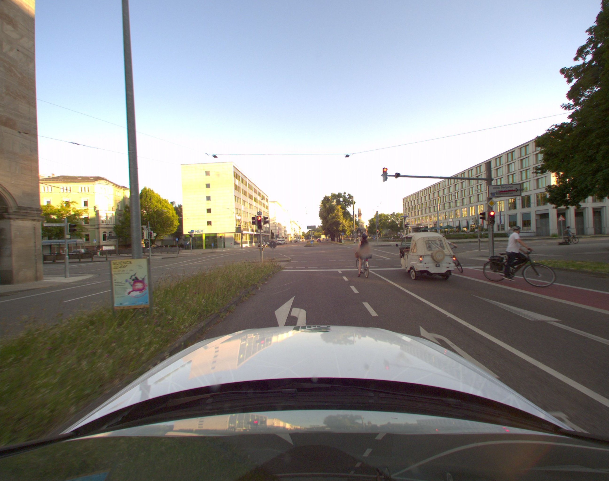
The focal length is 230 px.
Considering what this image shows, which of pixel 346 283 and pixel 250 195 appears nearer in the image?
pixel 346 283

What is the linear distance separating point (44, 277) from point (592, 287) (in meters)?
23.2

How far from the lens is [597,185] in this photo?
11.2 metres

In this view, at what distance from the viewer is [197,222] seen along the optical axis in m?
60.7

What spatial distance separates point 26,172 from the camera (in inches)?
462

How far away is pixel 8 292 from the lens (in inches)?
377

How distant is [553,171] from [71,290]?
27.9m

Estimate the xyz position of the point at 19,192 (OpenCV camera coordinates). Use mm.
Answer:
(-14474, -2317, 11403)

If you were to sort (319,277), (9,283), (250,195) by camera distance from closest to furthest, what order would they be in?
(319,277), (9,283), (250,195)

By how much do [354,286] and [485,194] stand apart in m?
13.3

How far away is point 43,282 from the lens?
12.0 meters

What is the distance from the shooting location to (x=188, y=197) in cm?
6064

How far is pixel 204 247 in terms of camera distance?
5608 cm

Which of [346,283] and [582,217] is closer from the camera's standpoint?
[346,283]

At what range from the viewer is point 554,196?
15.7 metres

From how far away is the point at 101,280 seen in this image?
12.5m

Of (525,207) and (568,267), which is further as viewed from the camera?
(525,207)

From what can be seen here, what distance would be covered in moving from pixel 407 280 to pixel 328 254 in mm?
13874

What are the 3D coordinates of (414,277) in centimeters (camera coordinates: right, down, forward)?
(390, 142, 843)

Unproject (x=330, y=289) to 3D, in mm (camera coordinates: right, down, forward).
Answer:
(662, 1511, 6930)

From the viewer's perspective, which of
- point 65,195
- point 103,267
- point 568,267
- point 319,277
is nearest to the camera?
point 319,277

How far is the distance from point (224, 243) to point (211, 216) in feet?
25.7

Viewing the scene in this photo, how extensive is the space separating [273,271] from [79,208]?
6425cm
